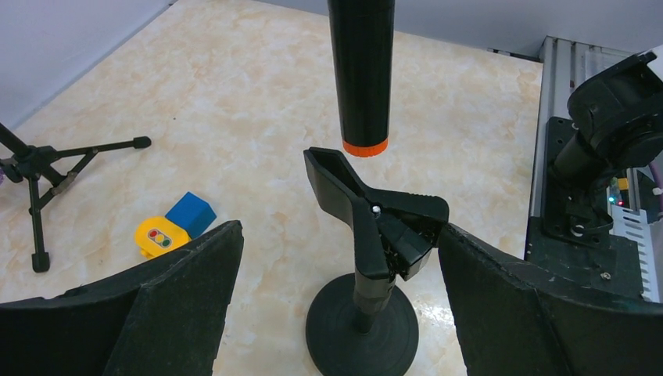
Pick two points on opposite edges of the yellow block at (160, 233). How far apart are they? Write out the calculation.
Real size ≈ 4.3 cm
Edges: (138, 245), (177, 226)
Apparent size = √((177 − 138)² + (245 − 226)²) = 43 px
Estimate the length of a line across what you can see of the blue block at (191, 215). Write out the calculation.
Real size ≈ 3.6 cm
Edges: (181, 227), (204, 201)
Apparent size = √((204 − 181)² + (227 − 201)²) = 35 px
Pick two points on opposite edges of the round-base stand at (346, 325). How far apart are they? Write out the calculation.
Real size ≈ 10.9 cm
Edges: (306, 325), (417, 325)
Apparent size = 417 − 306 = 111 px
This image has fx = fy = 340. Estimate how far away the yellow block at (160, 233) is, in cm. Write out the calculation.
Distance = focal length × real size / apparent size = 340 × 4.3 / 43 = 34.0 cm
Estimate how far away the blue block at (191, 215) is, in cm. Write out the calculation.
Distance = focal length × real size / apparent size = 340 × 3.6 / 35 = 35.0 cm
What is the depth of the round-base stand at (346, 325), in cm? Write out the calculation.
Distance = focal length × real size / apparent size = 340 × 10.9 / 111 = 33.4 cm
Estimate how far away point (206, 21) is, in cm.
64.0
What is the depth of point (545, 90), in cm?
52.8
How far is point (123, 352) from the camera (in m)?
0.069
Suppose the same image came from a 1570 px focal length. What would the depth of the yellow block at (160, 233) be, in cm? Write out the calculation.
Distance = focal length × real size / apparent size = 1570 × 4.3 / 43 = 157.0 cm
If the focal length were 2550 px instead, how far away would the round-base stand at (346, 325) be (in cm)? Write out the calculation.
Distance = focal length × real size / apparent size = 2550 × 10.9 / 111 = 250.4 cm
